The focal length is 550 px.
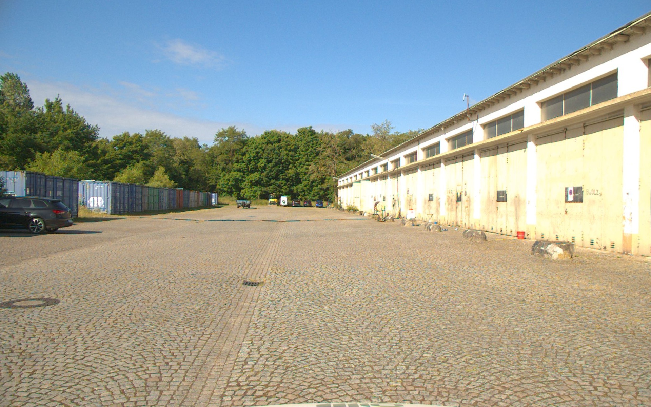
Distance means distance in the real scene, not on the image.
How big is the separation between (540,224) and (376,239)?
19.4 feet

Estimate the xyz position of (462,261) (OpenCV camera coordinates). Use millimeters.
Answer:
(3185, 1420, 13267)

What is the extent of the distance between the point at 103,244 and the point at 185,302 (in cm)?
1206

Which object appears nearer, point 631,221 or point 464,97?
point 631,221

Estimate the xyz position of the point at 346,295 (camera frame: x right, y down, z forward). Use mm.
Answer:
(260, 1484, 8954)

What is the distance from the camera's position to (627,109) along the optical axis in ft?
47.4

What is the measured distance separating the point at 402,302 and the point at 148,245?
11936 mm

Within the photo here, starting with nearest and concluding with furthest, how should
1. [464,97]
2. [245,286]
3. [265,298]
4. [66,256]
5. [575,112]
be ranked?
[265,298] < [245,286] < [66,256] < [575,112] < [464,97]

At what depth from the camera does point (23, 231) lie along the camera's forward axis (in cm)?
2361

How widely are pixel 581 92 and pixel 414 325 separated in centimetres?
1330

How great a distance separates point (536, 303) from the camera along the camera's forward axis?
7.97 meters

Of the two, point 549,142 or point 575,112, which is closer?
point 575,112

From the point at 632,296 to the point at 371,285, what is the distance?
4176 mm

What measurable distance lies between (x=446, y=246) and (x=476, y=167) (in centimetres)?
983

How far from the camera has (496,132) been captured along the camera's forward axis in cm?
2406

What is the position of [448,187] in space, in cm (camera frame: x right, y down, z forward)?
(673, -70, 3134)

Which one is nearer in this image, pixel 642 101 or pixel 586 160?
pixel 642 101

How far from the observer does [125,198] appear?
4784 centimetres

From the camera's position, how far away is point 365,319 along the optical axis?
23.3ft

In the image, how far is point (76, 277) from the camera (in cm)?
1046

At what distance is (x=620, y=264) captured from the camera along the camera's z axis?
12.4 meters

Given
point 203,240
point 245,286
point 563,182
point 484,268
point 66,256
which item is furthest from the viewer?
point 203,240

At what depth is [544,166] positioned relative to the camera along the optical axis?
1946 cm
